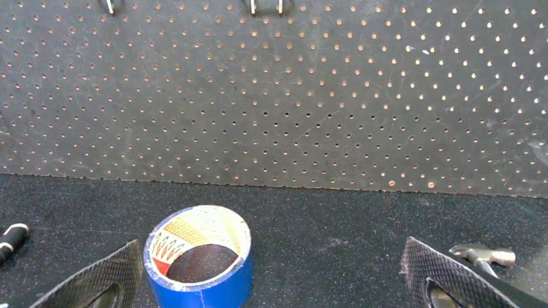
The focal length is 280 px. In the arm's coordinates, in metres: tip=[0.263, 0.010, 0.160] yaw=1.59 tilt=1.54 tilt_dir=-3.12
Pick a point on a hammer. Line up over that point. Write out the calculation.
Hammer: pixel (482, 255)
Going straight down, the gripper lands: below the image
Gap right in the image ≈ 0.201 m
Gap up in the image ≈ 0.118 m
Image right, in the arm's axes = (cos(yaw), sin(yaw)) = (cos(1.59), sin(1.59)) = (-0.019, 1.000)
Image up, in the arm's axes = (-sin(yaw), cos(yaw)) = (-1.000, -0.019)
Move = gap right × image right + gap up × image up = 0.201 × (-0.019, 1.000) + 0.118 × (-1.000, -0.019) = (-0.122, 0.199) m
Goal = tip + move = (0.263, 0.010) + (-0.122, 0.199) = (0.141, 0.209) m
Distance to move = √((-0.122)² + 0.199²) = 0.233 m
Lined up before moving (within 0.02 m)? 0.233 ≥ 0.02, so no
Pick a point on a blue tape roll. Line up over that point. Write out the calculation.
Blue tape roll: pixel (199, 255)
Going straight down, the gripper lands: below the image
Gap right in the image ≈ -0.075 m
Gap up in the image ≈ 0.123 m
Image right, in the arm's axes = (cos(yaw), sin(yaw)) = (cos(1.59), sin(1.59)) = (-0.019, 1.000)
Image up, in the arm's axes = (-sin(yaw), cos(yaw)) = (-1.000, -0.019)
Move = gap right × image right + gap up × image up = -0.075 × (-0.019, 1.000) + 0.123 × (-1.000, -0.019) = (-0.122, -0.077) m
Goal = tip + move = (0.263, 0.010) + (-0.122, -0.077) = (0.141, -0.067) m
Distance to move = √((-0.122)² + (-0.077)²) = 0.144 m
Lined up before moving (within 0.02 m)? 0.144 ≥ 0.02, so no
